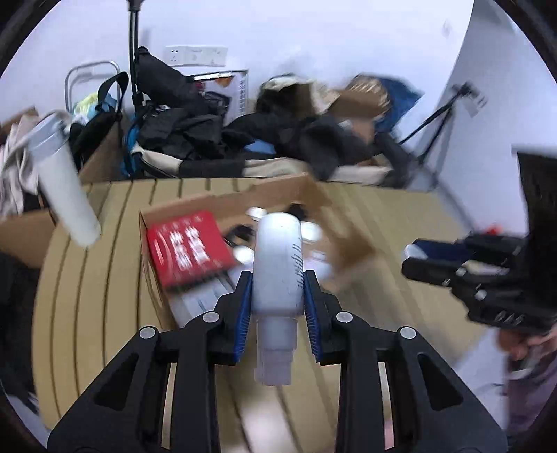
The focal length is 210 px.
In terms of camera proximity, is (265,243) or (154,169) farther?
(154,169)

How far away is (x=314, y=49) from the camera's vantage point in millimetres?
659

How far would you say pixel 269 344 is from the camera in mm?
96

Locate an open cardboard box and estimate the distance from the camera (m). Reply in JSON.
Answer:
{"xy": [352, 244], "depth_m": 0.351}

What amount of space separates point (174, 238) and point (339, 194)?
1.250 feet

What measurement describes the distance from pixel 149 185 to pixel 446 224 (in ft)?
2.83

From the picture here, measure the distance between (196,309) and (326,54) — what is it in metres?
0.97

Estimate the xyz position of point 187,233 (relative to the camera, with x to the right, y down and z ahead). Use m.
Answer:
(-0.127, 0.016, 0.289)

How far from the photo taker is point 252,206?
38.5cm

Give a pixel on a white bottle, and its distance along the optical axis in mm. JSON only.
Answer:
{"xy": [277, 265], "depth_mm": 117}

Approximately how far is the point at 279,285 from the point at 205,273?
174mm

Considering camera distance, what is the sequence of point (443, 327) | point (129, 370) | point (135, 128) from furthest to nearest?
point (135, 128) > point (443, 327) > point (129, 370)

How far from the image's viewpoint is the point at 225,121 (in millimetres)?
746

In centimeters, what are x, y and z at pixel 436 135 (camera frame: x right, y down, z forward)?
(90.1, -48.8, 88.8)

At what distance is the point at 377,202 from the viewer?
1.715 feet

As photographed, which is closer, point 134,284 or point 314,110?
point 134,284

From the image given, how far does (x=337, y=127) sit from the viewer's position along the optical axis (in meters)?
0.46

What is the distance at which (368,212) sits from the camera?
19.07 inches

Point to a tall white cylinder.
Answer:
(63, 181)

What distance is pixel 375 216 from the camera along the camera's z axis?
48.0 cm
